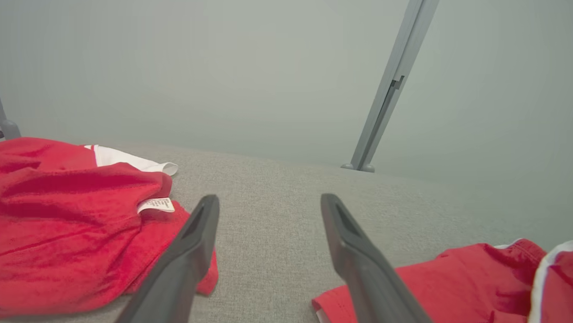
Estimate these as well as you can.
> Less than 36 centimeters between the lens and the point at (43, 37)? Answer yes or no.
no
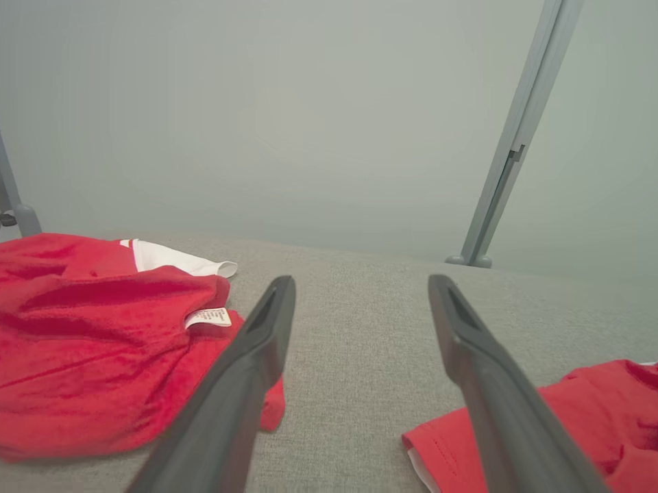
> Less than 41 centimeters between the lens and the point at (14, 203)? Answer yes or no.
no
